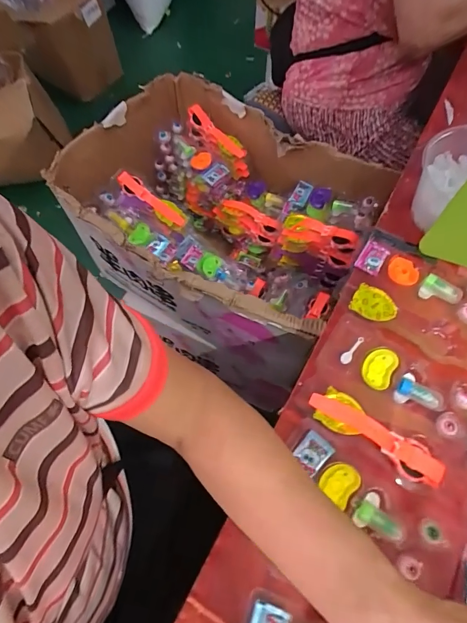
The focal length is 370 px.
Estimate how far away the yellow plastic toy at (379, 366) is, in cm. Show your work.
Edges: (388, 348), (370, 388)
Real size ≈ 4.9 cm
Apparent size = sqrt((388 - 370)^2 + (388 - 348)^2) = 44 px
Depth = focal length * real size / apparent size = 370 * 4.9 / 44 = 41.2 cm
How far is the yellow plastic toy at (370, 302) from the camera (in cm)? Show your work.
Edges: (352, 295), (396, 315)
Real size ≈ 5.8 cm
Apparent size = sqrt((396 - 352)^2 + (315 - 295)^2) = 48 px
Depth = focal length * real size / apparent size = 370 * 5.8 / 48 = 44.7 cm
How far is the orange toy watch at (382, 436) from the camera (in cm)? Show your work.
Edges: (314, 393), (438, 486)
Real size ≈ 16.0 cm
Apparent size = sqrt((438 - 314)^2 + (486 - 393)^2) = 155 px
Depth = focal length * real size / apparent size = 370 * 16.0 / 155 = 38.2 cm
